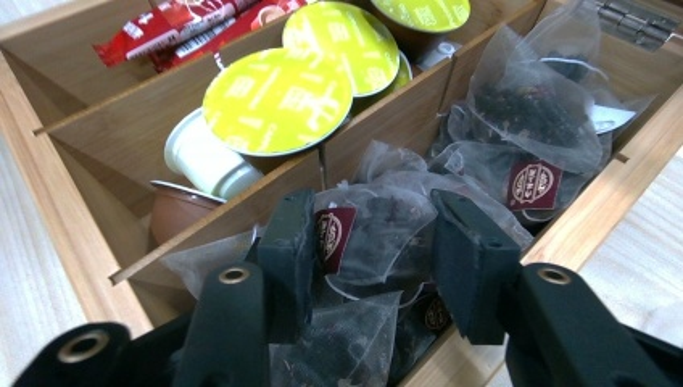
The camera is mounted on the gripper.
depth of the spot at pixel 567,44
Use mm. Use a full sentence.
Relative to the camera, the spot at pixel 567,44 sits at a depth of 146 mm.
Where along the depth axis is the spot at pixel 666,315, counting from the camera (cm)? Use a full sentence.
Measured from the camera, the spot at pixel 666,315 is 16 cm away.
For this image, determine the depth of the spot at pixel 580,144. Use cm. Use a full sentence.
The spot at pixel 580,144 appears at a camera distance of 12 cm.
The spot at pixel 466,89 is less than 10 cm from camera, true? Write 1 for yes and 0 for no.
0
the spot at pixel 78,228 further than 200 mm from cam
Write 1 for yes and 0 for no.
0
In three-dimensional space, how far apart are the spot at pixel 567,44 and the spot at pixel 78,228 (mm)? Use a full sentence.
The distance of the spot at pixel 567,44 from the spot at pixel 78,228 is about 192 mm.
